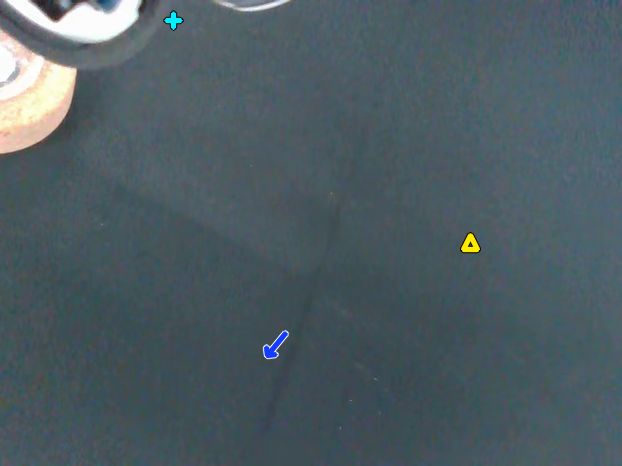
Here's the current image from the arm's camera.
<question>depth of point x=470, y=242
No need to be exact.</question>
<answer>It's roughly 40 centimeters from the lens.</answer>
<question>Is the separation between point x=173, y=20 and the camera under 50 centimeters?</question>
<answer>yes</answer>
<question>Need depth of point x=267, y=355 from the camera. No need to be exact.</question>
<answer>It's 32 centimeters away.</answer>
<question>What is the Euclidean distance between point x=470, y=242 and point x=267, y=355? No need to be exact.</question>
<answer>roughly 16 centimeters</answer>
